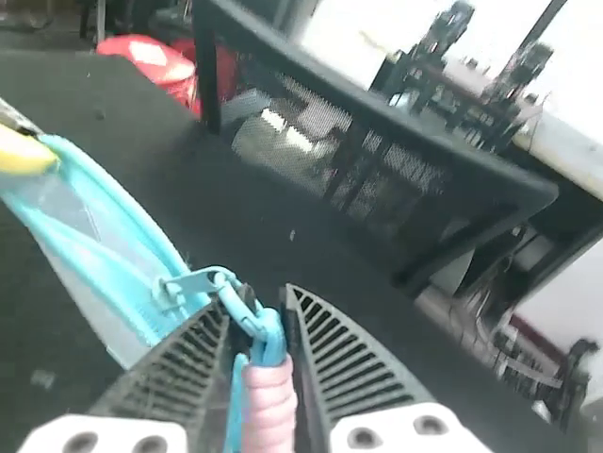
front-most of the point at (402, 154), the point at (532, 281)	The point at (402, 154)
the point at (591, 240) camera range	59 inches
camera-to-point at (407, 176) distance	20 inches
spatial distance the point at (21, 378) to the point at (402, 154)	17 inches
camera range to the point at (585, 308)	65 inches
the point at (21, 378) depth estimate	12 inches
